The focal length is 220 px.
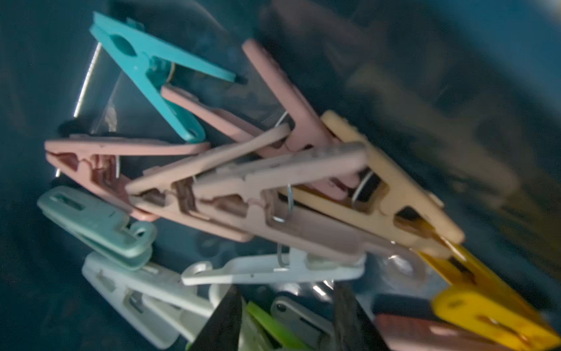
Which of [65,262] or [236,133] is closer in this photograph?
[236,133]

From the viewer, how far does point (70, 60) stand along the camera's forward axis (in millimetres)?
86

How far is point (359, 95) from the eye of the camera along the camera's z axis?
3.01 inches

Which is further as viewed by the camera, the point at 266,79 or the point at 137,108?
the point at 137,108

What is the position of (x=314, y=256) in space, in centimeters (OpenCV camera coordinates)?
(1.2, 2.6, 7.5)

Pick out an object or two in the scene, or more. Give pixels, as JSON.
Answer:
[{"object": "pins", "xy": [260, 183]}, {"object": "white pin", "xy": [271, 268]}]

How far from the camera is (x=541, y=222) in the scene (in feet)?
0.248

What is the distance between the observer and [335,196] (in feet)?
0.231

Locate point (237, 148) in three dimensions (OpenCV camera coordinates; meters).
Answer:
(-0.014, -0.008, 0.072)

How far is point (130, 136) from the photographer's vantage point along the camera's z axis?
98 mm

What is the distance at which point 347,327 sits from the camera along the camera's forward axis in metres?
0.075

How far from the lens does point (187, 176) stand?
0.254 feet

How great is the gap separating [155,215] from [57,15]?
7.4 centimetres

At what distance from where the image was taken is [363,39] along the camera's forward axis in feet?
0.237

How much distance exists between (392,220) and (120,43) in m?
0.109

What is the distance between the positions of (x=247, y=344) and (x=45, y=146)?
0.112 m

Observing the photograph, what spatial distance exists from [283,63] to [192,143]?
43mm
